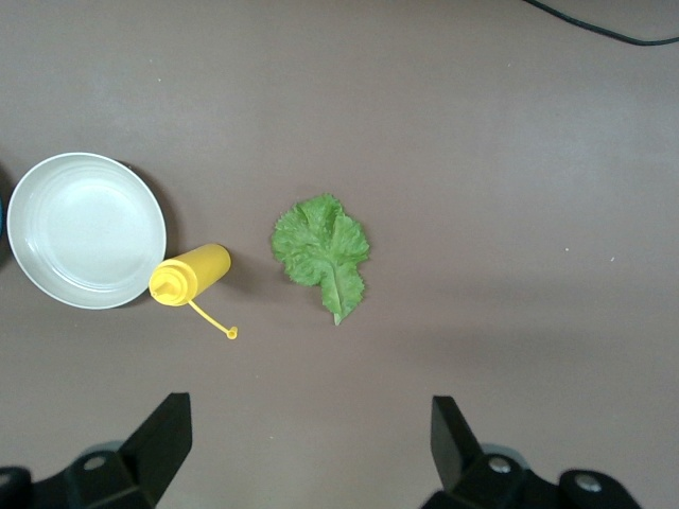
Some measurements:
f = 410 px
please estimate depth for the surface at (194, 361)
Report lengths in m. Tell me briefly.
Depth: 0.571m.
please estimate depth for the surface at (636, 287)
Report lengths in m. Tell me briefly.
Depth: 0.556m.
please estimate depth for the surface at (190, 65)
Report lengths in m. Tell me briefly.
Depth: 0.503m.
